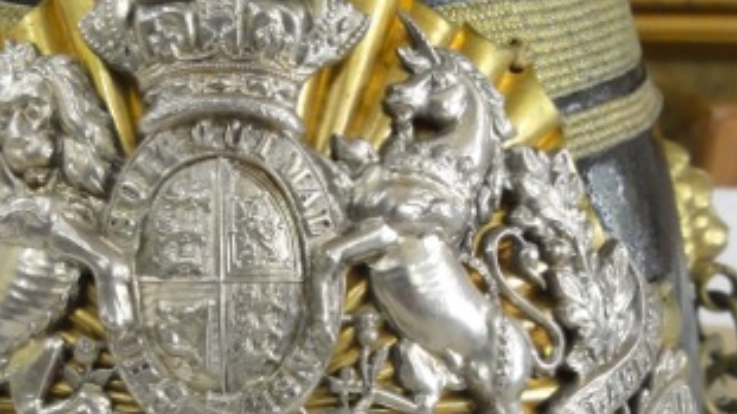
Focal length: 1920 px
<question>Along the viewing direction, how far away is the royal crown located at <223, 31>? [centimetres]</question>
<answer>approximately 24.7 centimetres</answer>
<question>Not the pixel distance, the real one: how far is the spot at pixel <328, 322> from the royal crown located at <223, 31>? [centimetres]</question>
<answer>approximately 4.0 centimetres</answer>
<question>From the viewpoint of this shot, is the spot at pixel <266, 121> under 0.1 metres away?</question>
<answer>no</answer>
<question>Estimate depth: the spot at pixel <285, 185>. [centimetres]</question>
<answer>approximately 24.7 centimetres</answer>
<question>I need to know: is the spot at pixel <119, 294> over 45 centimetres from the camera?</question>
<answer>no</answer>
